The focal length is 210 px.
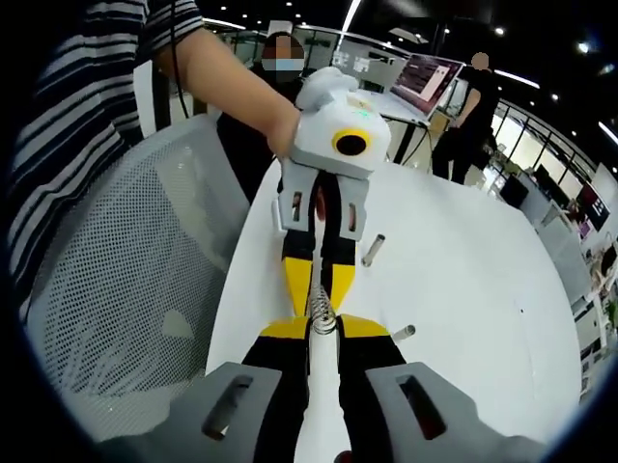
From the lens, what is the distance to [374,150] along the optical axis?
0.14m

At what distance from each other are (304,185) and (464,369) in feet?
1.07

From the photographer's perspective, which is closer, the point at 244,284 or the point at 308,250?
the point at 308,250

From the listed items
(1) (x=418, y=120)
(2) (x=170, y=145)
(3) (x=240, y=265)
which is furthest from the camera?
(1) (x=418, y=120)

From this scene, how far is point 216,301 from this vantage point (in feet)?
0.78

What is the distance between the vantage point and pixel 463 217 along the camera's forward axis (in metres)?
0.45

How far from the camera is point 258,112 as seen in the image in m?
0.21

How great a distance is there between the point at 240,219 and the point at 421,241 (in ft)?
1.06

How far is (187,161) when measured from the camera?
204 mm

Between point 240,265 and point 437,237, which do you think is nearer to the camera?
point 240,265

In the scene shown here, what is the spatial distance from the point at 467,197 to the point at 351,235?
0.63 m

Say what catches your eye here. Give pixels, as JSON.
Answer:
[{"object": "white mesh chair", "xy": [125, 289]}]

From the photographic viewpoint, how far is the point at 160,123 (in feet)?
4.97

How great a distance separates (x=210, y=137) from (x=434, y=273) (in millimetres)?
405

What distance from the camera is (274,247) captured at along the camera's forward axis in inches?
11.18

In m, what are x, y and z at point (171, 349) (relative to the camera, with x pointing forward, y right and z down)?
(0.153, -0.161, 0.135)

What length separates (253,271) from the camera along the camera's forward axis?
25.0 centimetres

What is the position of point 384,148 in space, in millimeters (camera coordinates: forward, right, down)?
(141, 51, -61)
